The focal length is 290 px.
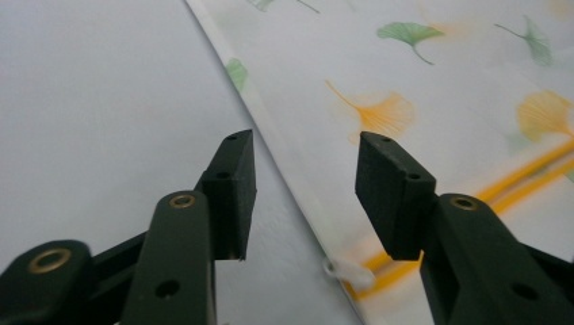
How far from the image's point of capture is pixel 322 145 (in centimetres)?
17.6

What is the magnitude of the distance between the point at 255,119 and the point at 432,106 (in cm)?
12.3

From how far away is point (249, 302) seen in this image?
0.433 ft

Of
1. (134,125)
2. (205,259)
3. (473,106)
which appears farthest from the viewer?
(473,106)

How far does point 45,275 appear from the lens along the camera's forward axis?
2.12 inches

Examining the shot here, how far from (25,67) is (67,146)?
0.224 feet

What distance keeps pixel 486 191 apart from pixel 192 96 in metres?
0.19

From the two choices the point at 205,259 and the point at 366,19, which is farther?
the point at 366,19

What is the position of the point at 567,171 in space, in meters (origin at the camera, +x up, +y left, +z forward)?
(-0.005, -0.181, 0.189)

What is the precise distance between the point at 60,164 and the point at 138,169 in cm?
4.0

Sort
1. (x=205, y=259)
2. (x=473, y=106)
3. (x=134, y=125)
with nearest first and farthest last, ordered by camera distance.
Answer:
(x=205, y=259)
(x=134, y=125)
(x=473, y=106)

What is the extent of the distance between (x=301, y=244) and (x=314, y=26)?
0.555 feet

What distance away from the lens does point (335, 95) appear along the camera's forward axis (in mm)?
197

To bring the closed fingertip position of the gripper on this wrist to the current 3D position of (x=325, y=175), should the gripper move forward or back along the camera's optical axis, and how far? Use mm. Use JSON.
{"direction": "forward", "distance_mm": 56}

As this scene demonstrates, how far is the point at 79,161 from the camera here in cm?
15.4

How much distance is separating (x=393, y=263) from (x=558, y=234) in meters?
0.10

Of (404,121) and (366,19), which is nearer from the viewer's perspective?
(404,121)

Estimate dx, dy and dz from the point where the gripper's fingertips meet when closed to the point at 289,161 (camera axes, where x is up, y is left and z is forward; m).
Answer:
(0.002, 0.009, 0.057)

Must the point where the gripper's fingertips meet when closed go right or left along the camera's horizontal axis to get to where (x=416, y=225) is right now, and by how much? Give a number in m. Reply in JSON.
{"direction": "right", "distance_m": 0.027}

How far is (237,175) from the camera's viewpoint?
8.2 centimetres

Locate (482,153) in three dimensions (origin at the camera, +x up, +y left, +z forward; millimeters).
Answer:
(6, -125, 186)

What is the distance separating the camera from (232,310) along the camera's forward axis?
13.0cm

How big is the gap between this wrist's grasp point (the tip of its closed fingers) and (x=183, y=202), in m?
0.05

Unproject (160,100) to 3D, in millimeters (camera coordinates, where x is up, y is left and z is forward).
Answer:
(37, 76, 177)

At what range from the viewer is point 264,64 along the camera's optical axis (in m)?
0.20

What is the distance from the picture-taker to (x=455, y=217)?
69 mm

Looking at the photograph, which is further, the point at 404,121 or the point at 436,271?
the point at 404,121
